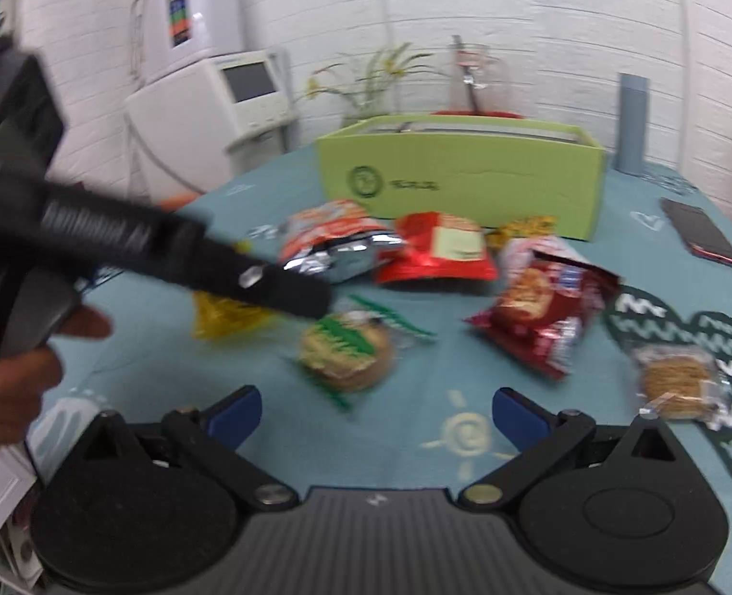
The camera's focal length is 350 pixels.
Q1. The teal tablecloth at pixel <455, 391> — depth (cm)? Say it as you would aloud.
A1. Eighteen centimetres.

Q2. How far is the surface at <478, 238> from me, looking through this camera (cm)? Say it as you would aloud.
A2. Twenty-five centimetres.

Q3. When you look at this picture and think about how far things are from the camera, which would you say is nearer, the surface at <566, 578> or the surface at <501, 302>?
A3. The surface at <566, 578>.

